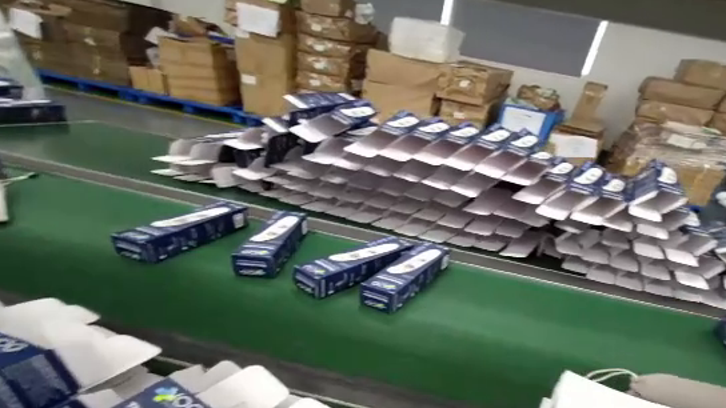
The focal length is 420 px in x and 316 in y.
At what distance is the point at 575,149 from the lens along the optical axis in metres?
3.230

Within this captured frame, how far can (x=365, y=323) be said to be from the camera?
1.726 feet

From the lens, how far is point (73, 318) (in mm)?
429

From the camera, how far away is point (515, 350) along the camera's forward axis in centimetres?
44.2

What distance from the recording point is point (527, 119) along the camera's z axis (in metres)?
2.929

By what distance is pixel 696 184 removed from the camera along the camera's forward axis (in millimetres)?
3138

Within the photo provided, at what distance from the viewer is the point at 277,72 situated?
12.609ft

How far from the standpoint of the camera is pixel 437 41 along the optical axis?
3.306 metres

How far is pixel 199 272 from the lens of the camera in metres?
0.654
